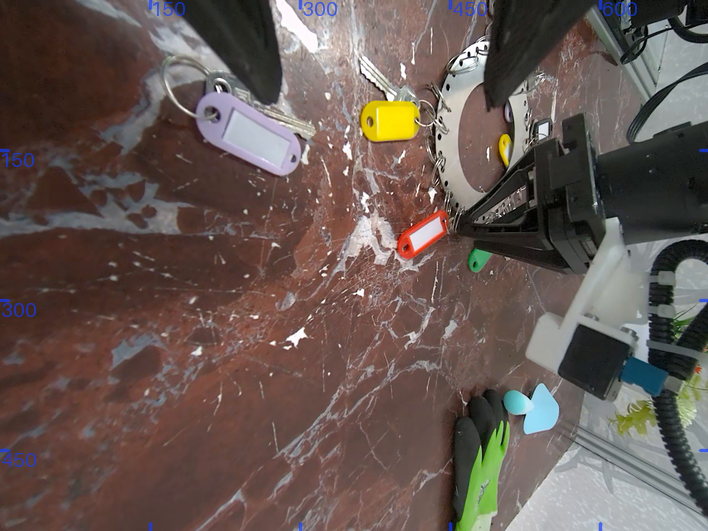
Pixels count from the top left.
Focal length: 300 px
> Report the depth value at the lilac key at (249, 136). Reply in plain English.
That's 15.1 cm.
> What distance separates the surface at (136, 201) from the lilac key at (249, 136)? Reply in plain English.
My estimate is 5.5 cm.
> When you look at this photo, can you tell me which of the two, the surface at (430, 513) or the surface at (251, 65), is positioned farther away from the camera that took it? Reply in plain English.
That would be the surface at (430, 513).
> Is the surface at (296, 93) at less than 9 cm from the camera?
No
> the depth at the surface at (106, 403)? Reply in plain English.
Roughly 14.2 cm from the viewpoint.
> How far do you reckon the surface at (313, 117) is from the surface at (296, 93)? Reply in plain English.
Roughly 1.3 cm.
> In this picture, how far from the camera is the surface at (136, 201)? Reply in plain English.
That's 13.5 cm.
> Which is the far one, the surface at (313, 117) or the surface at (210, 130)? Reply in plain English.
The farther one is the surface at (313, 117).
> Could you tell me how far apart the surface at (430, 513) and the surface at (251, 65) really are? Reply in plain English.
~39.5 cm
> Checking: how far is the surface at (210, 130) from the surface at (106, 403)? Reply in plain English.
Just about 12.0 cm.
